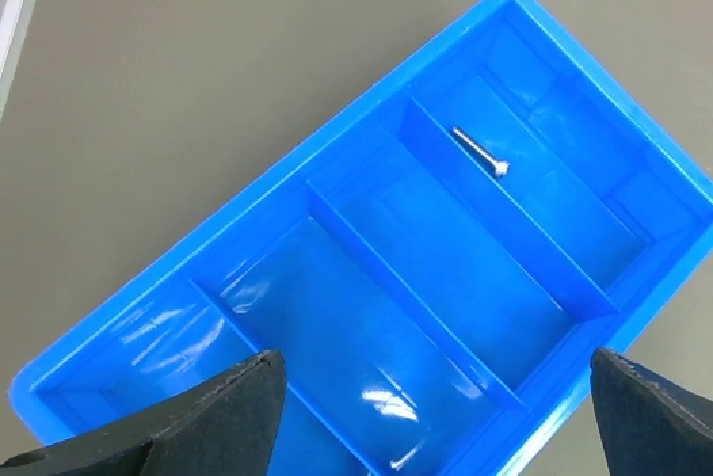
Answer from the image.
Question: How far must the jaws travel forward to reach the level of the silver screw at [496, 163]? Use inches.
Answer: Roughly 9.1 inches

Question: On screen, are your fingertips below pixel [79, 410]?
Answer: No

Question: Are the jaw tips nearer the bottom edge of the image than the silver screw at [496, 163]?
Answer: Yes

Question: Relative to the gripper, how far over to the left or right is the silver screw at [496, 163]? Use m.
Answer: 0.042 meters right

